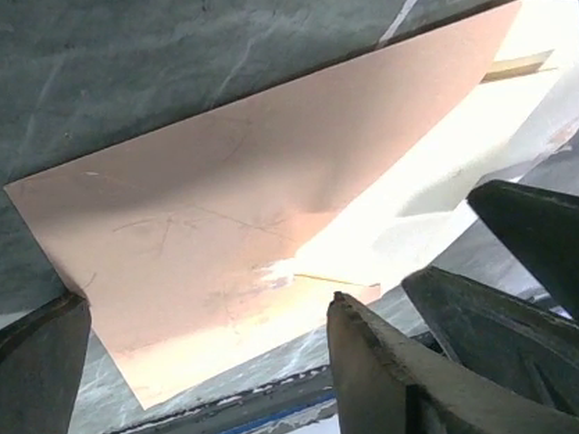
Prompt: Need depth of point (x=143, y=398) from the camera. Report lengths in centimeters.
Response: 22.9

Prompt: Estimate the distance that separates point (x=172, y=276) and point (x=519, y=373). Report lengths in centimeters.
Response: 9.9

Prompt: Depth-wise, which is further back, point (x=519, y=373) or point (x=288, y=390)?
Response: point (x=288, y=390)

Prompt: Could you tell me how far apart point (x=190, y=330) and point (x=143, y=398) really are? Report lengths in centimeters.
Response: 5.4

Prompt: What is the depth value of point (x=89, y=45)? Report lengths in centimeters.
Response: 8.8

